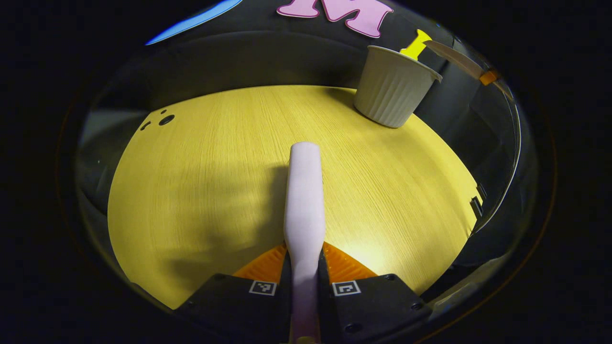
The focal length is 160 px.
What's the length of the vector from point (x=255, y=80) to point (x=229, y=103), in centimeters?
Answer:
It comes to 14.1 cm.
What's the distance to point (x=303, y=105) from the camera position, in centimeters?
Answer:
It's 35.5 cm away.
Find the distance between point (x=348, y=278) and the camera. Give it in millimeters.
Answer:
Estimated at 75 mm.
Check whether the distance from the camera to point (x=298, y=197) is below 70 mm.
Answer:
no
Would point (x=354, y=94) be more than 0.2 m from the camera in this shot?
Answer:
yes
